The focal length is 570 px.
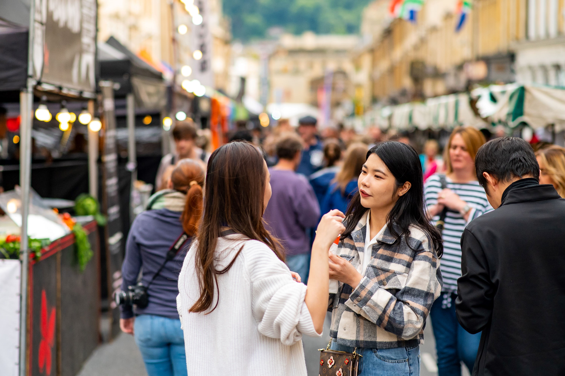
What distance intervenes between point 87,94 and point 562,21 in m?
16.7

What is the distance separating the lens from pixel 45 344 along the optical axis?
4742 mm

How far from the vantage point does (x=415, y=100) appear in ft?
106

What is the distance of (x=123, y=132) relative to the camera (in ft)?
38.4

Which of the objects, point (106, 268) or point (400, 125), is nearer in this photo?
point (106, 268)

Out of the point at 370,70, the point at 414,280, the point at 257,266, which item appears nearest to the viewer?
the point at 257,266

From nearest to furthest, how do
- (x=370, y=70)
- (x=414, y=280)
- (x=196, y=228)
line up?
(x=414, y=280) → (x=196, y=228) → (x=370, y=70)

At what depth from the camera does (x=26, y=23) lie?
15.6ft

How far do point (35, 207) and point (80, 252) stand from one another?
0.61 meters

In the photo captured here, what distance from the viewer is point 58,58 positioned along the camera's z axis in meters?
4.86

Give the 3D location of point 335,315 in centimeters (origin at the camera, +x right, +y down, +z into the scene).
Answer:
(25, 61, 275)

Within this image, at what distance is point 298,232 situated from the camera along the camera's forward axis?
5.68 m

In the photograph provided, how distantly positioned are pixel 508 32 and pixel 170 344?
2271cm

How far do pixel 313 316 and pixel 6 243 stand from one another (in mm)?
3236

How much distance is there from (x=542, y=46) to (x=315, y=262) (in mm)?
20092

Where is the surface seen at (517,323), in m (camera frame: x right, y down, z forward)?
(1.00, 0.58, 2.45)

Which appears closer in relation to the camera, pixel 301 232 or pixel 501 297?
pixel 501 297

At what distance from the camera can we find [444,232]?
404 cm

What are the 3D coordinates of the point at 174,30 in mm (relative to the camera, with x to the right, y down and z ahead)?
(-2016, -2949, 10742)

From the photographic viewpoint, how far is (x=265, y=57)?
4128cm

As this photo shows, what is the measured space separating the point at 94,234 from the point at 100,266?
2.36 feet

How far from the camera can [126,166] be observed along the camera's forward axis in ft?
28.6

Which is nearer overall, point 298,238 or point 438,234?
point 438,234
